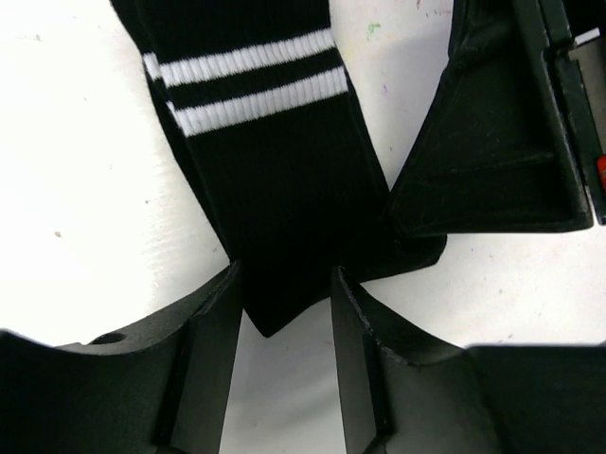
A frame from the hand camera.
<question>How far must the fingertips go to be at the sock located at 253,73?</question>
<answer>Distance is 8.2 centimetres.</answer>
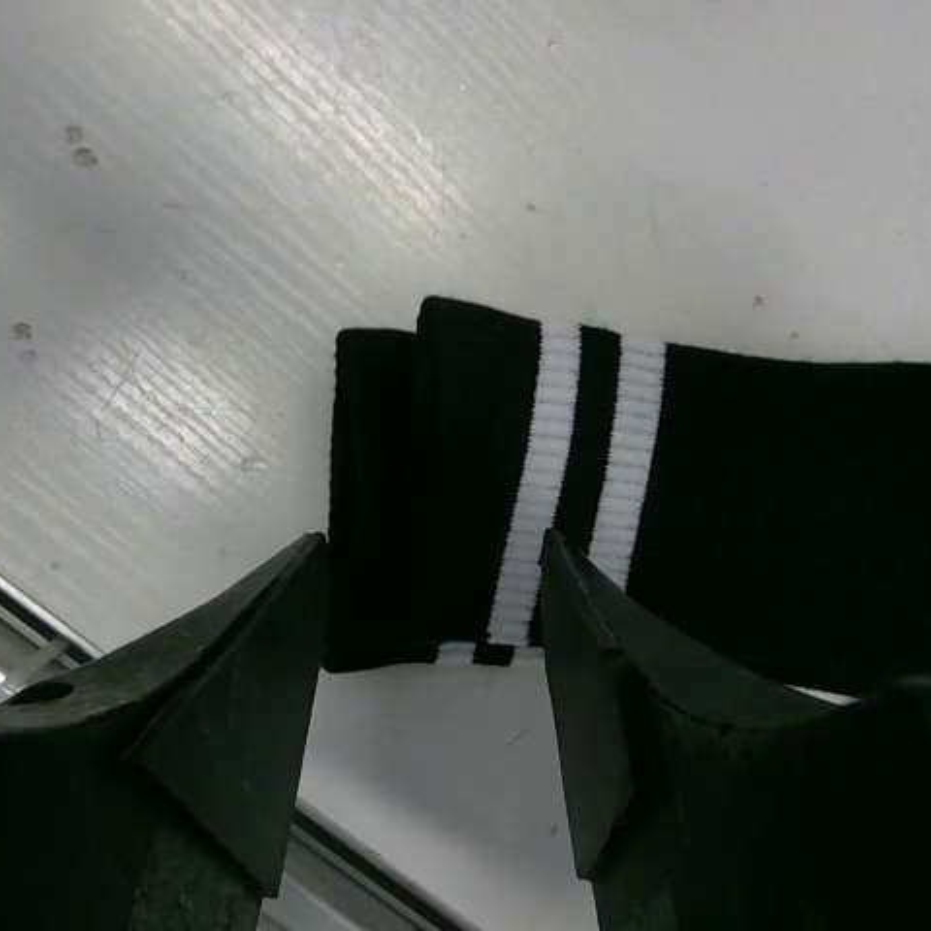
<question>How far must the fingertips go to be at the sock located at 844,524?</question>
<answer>Distance is 10.0 centimetres.</answer>
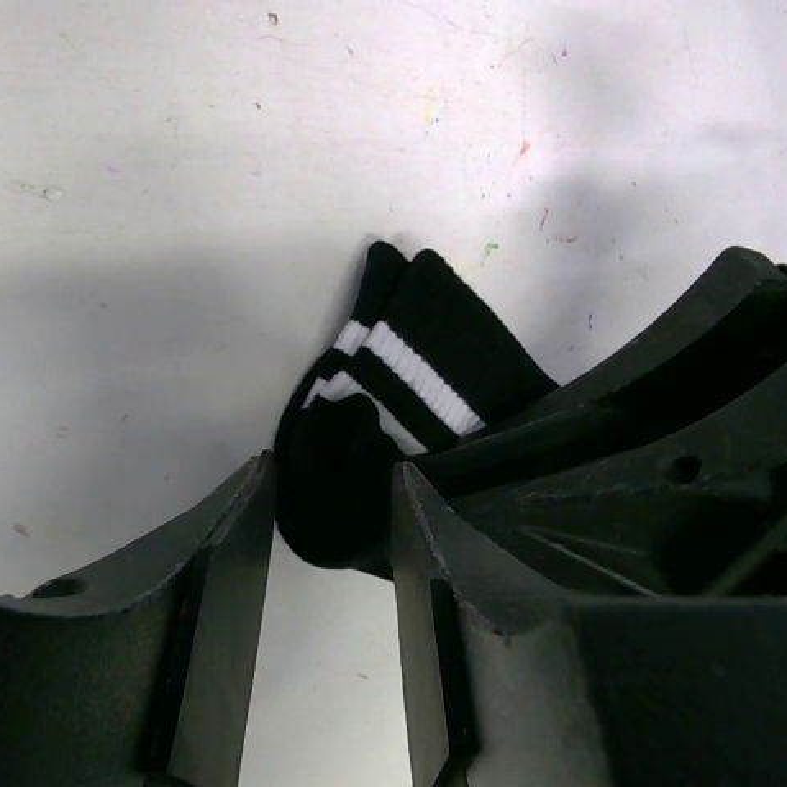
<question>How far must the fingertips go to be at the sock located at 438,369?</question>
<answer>Distance is 6.2 centimetres.</answer>
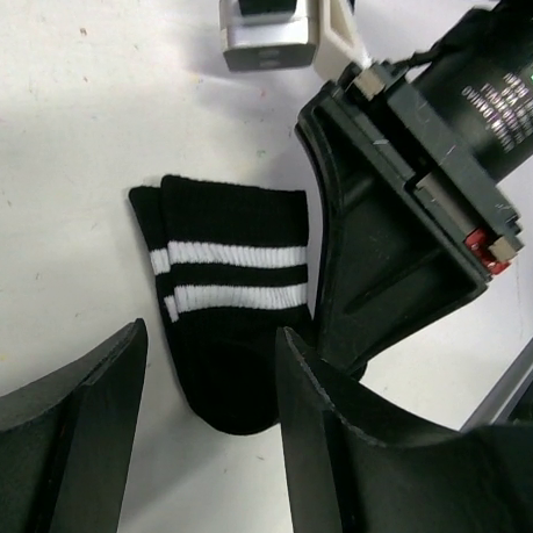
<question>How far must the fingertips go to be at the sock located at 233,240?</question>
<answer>Distance is 6.8 centimetres.</answer>
